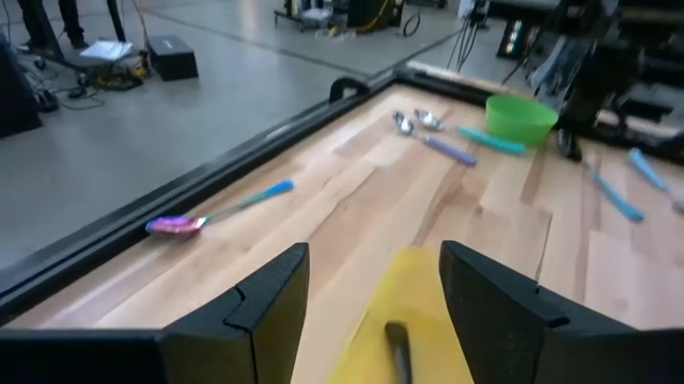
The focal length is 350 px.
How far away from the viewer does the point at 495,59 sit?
397.8cm

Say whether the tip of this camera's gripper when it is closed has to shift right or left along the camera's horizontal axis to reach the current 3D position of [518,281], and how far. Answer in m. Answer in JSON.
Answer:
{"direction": "right", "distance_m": 0.029}

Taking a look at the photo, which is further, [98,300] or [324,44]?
[324,44]

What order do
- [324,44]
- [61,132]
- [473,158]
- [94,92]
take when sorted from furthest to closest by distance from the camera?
[324,44]
[94,92]
[61,132]
[473,158]

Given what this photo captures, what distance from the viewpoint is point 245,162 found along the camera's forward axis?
0.458 m

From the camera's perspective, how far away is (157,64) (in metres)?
2.970

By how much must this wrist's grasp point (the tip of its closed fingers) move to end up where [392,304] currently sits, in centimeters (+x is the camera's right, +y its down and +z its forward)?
(3.4, 8.2, 20.9)

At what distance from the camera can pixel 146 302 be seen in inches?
11.85

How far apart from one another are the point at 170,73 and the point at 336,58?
1706 mm

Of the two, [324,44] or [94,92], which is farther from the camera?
[324,44]

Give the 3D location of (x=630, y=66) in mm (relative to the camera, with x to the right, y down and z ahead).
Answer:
(450, -204, 541)

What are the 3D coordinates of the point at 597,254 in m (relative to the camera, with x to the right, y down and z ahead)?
(0.290, 0.068, 0.393)

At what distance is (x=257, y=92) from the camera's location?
9.811 feet

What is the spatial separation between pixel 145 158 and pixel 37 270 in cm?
205.7

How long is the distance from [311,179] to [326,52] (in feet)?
12.713

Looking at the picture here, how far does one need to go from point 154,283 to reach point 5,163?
2.410m

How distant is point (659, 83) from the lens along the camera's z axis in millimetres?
911

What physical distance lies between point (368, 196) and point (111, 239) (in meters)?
0.283

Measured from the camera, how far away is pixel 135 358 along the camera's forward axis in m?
0.036

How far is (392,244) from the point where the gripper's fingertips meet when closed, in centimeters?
27.7

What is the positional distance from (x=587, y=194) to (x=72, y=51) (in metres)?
3.857

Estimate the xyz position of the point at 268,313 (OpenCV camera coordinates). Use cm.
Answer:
(-1.5, 2.3, 6.7)

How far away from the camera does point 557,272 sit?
0.368 meters

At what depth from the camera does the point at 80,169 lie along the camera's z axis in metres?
1.965

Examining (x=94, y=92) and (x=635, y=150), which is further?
(x=94, y=92)

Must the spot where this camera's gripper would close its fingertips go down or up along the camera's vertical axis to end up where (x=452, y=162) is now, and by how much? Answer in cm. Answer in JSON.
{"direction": "up", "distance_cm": 6.9}

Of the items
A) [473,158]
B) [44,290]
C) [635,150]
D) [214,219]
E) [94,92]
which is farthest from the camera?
[94,92]
